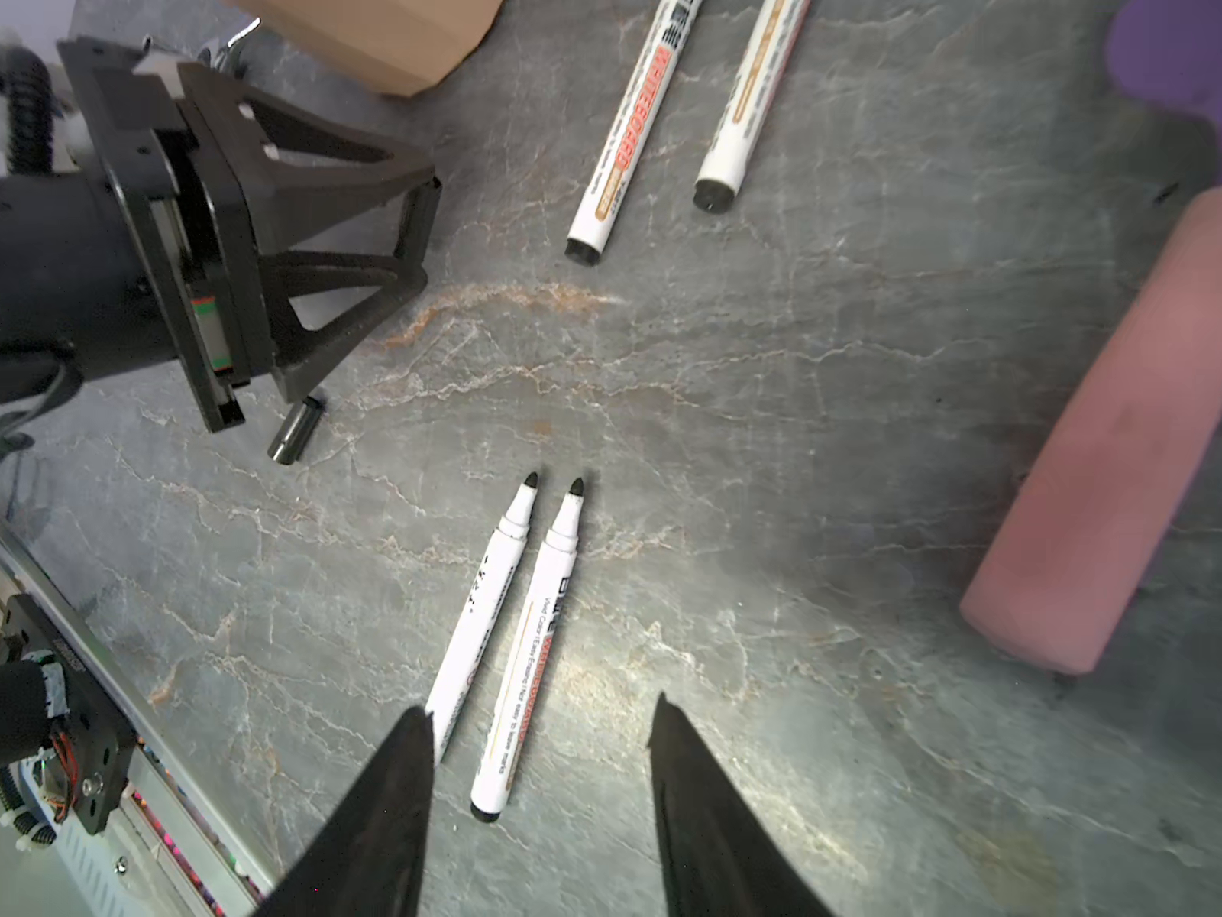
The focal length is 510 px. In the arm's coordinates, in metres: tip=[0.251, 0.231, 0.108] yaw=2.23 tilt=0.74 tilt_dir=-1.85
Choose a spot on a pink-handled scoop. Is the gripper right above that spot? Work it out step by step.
Pink-handled scoop: at (1107, 444)
Where the gripper would land: (666, 624)
Error right in the image ≈ 0.105 m
Error up in the image ≈ 0.051 m
Image right, in the arm's axes = (cos(yaw), sin(yaw)) = (cos(2.23), sin(2.23)) = (-0.612, 0.790)
Image up, in the arm's axes = (-sin(yaw), cos(yaw)) = (-0.790, -0.612)
Move = error right · image right + error up · image up = 0.105 · (-0.612, 0.790) + 0.051 · (-0.790, -0.612) = (-0.105, 0.052) m
New position = tip + move = (0.251, 0.231) + (-0.105, 0.052) = (0.146, 0.283) m
Length of the move = √((-0.105)² + 0.052²) = 0.117 m
Lined up (within 0.02 m)? 0.117 ≥ 0.02, so no
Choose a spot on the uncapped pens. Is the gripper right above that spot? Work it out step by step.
Uncapped pens: at (533, 635)
Where the gripper would land: (666, 624)
Error right in the image ≈ -0.046 m
Error up in the image ≈ -0.006 m
Image right, in the arm's axes = (cos(yaw), sin(yaw)) = (cos(2.23), sin(2.23)) = (-0.612, 0.790)
Image up, in the arm's axes = (-sin(yaw), cos(yaw)) = (-0.790, -0.612)
Move = error right · image right + error up · image up = -0.046 · (-0.612, 0.790) + (-0.006) · (-0.790, -0.612) = (0.033, -0.033) m
New position = tip + move = (0.251, 0.231) + (0.033, -0.033) = (0.284, 0.198) m
Length of the move = √(0.033² + (-0.033)²) = 0.047 m
Lined up (within 0.02 m)? 0.047 ≥ 0.02, so no
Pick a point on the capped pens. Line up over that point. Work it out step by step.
Capped pens: at (632, 119)
Where the gripper would land: (666, 624)
Error right in the image ≈ -0.003 m
Error up in the image ≈ 0.166 m
Image right, in the arm's axes = (cos(yaw), sin(yaw)) = (cos(2.23), sin(2.23)) = (-0.612, 0.790)
Image up, in the arm's axes = (-sin(yaw), cos(yaw)) = (-0.790, -0.612)
Move = error right · image right + error up · image up = -0.003 · (-0.612, 0.790) + 0.166 · (-0.790, -0.612) = (-0.129, -0.104) m
New position = tip + move = (0.251, 0.231) + (-0.129, -0.104) = (0.122, 0.127) m
Length of the move = √((-0.129)² + (-0.104)²) = 0.166 m
Already lined up (within 0.02 m)? 0.166 ≥ 0.02, so no
